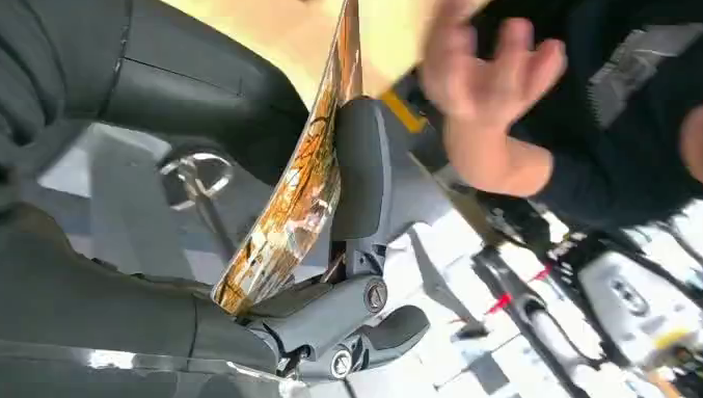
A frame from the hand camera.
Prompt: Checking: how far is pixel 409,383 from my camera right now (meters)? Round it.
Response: 4.9 m

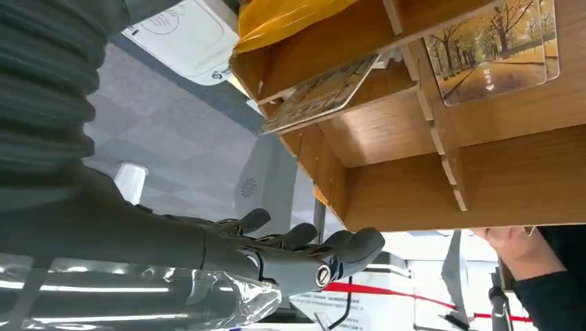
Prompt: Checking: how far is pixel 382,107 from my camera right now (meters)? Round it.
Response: 0.2 m

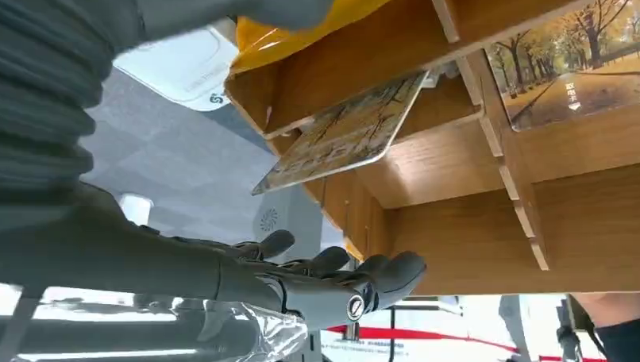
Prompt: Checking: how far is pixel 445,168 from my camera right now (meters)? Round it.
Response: 0.2 m

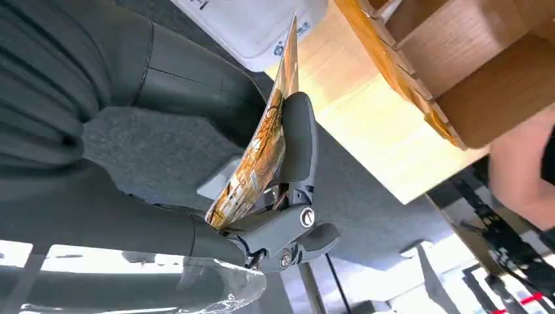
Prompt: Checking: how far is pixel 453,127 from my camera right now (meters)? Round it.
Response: 0.2 m

